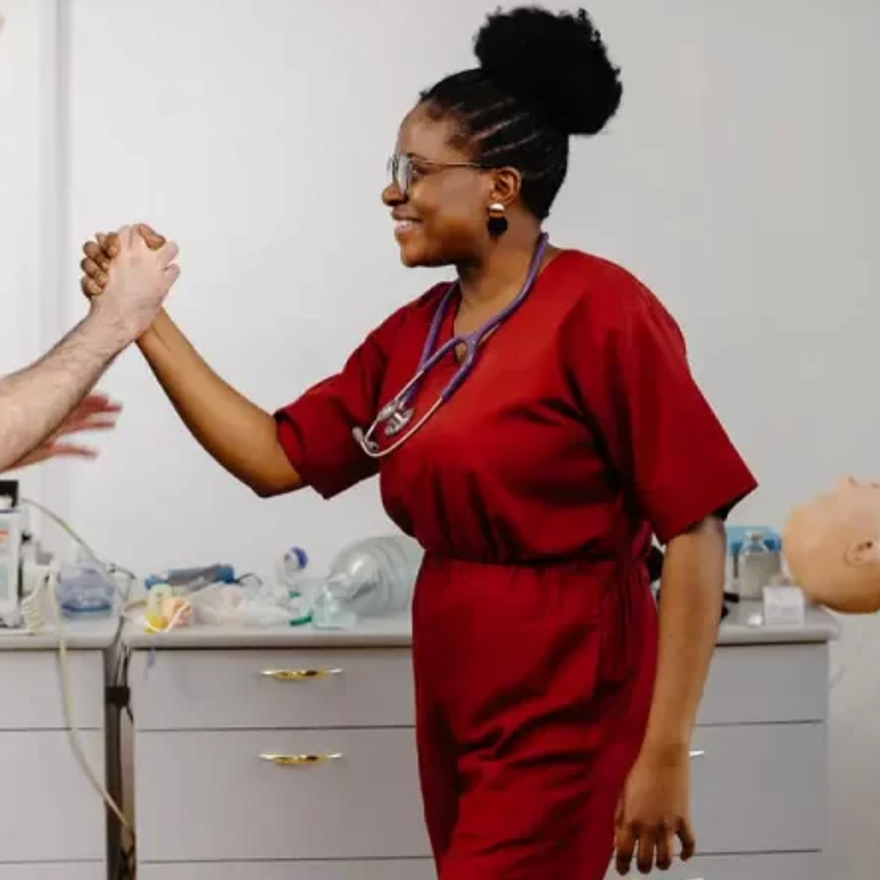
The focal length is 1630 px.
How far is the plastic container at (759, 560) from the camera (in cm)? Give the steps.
Endpoints: (757, 529), (757, 600)
Physical span ~ 12.6 cm
Span in pixels = 600 - 529 = 71 px
Depth = focal length * physical span / span in pixels = 1630 * 12.6 / 71 = 289.3 cm
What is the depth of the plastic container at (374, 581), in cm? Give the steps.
Endpoints: (316, 595), (419, 569)
Physical span ~ 18.9 cm
Span in pixels = sqrt((419 - 316)**2 + (595 - 569)**2) = 106 px
Depth = focal length * physical span / span in pixels = 1630 * 18.9 / 106 = 290.6 cm
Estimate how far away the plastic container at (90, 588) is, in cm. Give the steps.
Endpoints: (55, 589), (117, 589)
Physical span ~ 11.0 cm
Span in pixels = 117 - 55 = 62 px
Depth = focal length * physical span / span in pixels = 1630 * 11.0 / 62 = 289.2 cm
